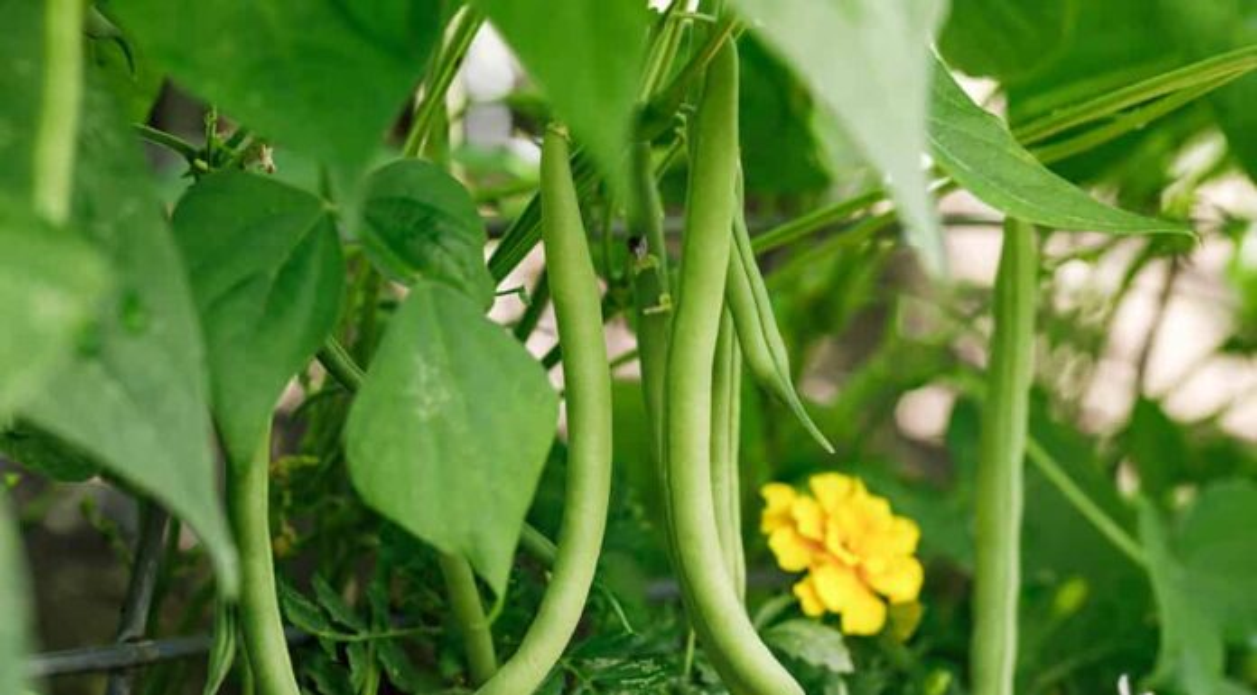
Query: I need the depth offset of the long slender bean at <726, 452> relative to the heart-shaped leaf at <452, 428>, please. In centimetres, please. Write numbers in words.
Result: Eleven centimetres.
Query: Compute the depth of the yellow marigold flower at <844, 549> in camera coordinates. In centimetres, please. Write numbers in words.
Result: Seventy-four centimetres.
Query: I'd like the distance from the camera to the surface at <414, 176>. In centimetres, please. Write numbers in words.
Result: Fifty-three centimetres.
Query: If I'm looking through this camera, how far away is the surface at <437, 327> (centimetres)? Write numbers in words.
Result: Fifty centimetres.
Query: In this picture, how far from the camera is the surface at <495, 466> (centimetres)? Write numbers in words.
Result: Forty-eight centimetres.
Query: What is the depth value of the surface at <239, 2> (centimetres)? Write numbers in words.
Result: Forty-six centimetres.
